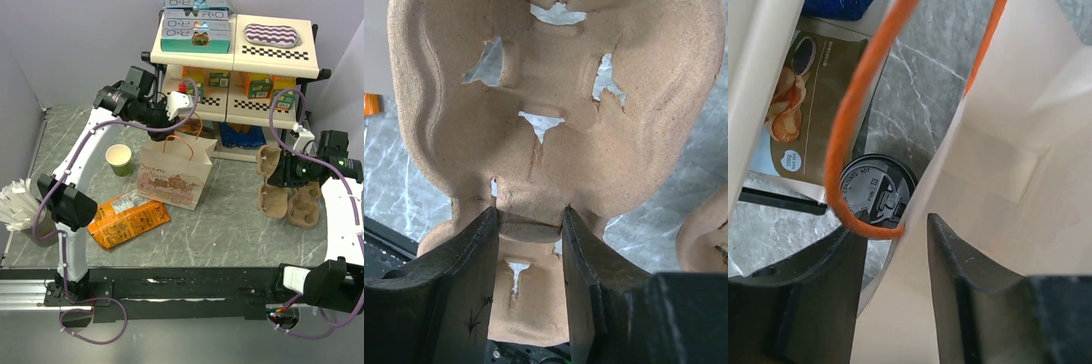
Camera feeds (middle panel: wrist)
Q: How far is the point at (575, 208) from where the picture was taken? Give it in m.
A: Depth: 0.143 m.
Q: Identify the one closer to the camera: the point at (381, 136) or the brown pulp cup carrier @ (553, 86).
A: The brown pulp cup carrier @ (553, 86) is the nearer one.
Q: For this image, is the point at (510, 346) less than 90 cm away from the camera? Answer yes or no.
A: yes
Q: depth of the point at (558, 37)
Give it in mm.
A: The depth is 125 mm.
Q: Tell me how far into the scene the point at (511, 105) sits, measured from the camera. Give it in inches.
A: Estimated at 5.6 in.
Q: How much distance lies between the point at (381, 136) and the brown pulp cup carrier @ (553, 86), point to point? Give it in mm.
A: roughly 375 mm
